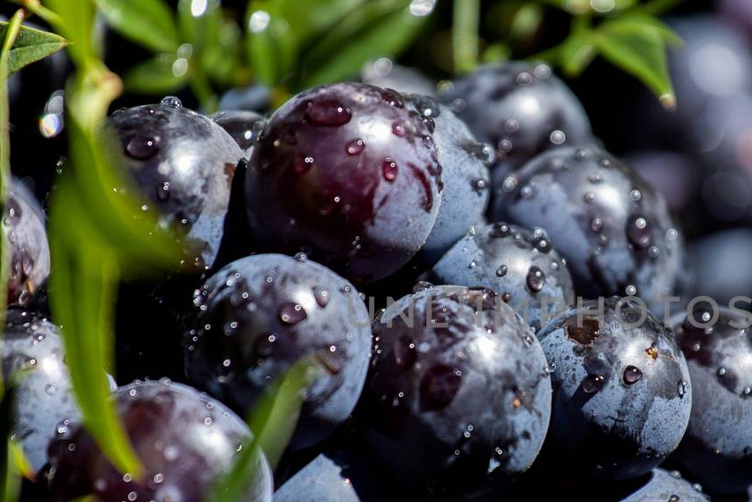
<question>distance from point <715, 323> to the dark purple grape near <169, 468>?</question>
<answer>about 68 mm</answer>
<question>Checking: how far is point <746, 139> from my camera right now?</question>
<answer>about 269 mm</answer>
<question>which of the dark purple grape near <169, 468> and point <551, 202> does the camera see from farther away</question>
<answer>point <551, 202></answer>
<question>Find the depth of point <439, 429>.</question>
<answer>about 189 mm</answer>
